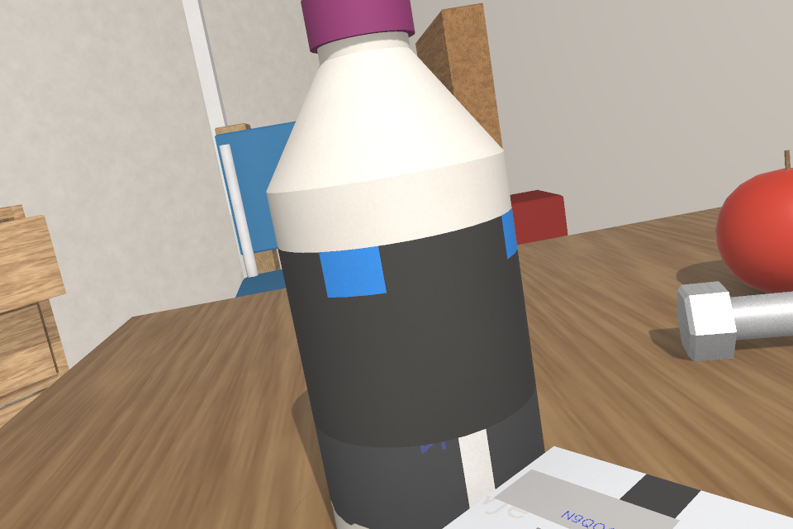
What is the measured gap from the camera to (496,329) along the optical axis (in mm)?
170

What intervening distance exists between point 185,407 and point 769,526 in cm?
28.3

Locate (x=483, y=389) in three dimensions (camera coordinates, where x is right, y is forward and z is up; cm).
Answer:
(2.3, 16.9, -3.3)

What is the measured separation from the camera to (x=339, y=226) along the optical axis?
159 millimetres

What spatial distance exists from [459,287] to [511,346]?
2.6cm

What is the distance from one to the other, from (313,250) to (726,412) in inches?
6.91

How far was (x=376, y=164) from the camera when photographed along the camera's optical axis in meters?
0.16

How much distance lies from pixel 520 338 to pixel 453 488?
0.145 ft

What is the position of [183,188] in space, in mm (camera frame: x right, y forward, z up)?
(-952, 2872, 342)

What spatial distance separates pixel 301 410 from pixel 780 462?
20.0 cm

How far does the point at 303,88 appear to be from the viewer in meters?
3.47

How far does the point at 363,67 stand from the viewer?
167mm

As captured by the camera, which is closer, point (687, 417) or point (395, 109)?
point (395, 109)

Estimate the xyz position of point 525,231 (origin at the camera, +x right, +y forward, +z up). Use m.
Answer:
(0.283, 1.404, 0.071)

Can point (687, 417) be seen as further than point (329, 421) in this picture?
Yes

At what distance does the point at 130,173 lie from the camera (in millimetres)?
2669

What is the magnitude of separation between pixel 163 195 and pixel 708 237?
2619mm

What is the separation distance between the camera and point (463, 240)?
0.530 ft

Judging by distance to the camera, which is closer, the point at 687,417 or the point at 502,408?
the point at 502,408

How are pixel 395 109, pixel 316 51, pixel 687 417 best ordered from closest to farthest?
pixel 395 109, pixel 316 51, pixel 687 417

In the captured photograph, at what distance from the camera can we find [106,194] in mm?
2589

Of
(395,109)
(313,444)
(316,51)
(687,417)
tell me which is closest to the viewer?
(395,109)

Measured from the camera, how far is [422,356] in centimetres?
16.3
